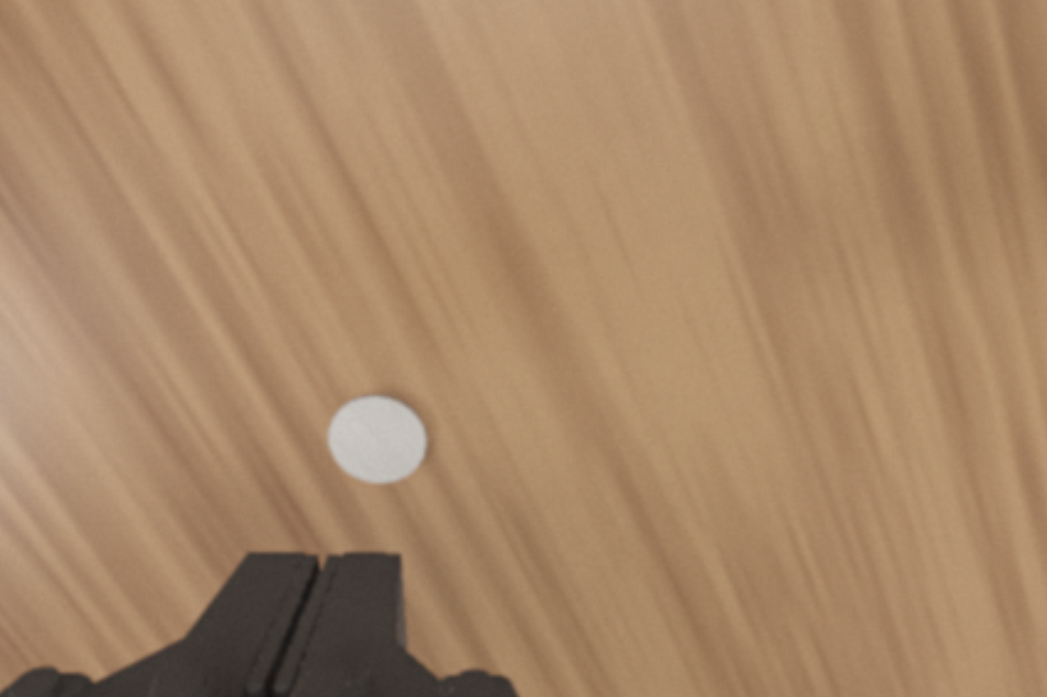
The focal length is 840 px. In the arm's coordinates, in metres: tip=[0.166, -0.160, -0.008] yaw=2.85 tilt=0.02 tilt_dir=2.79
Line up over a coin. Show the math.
Coin: at (378, 437)
Where the gripper would land: (395, 415)
Offset right in the image: about -0.004 m
Offset up in the image: about -0.004 m
Image right, in the arm's axes = (cos(yaw), sin(yaw)) = (cos(2.85), sin(2.85)) = (-0.958, 0.287)
Image up, in the arm's axes = (-sin(yaw), cos(yaw)) = (-0.287, -0.958)
Move = offset right * image right + offset up * image up = -0.004 * (-0.958, 0.287) + (-0.004) * (-0.287, -0.958) = (0.005, 0.003) m
Target = tip + move = (0.166, -0.160) + (0.005, 0.003) = (0.171, -0.157) m
Distance to move = sqrt(0.005^2 + 0.003^2) = 0.006 m
Already lined up (within 0.02 m)? 0.006 < 0.02, so yes
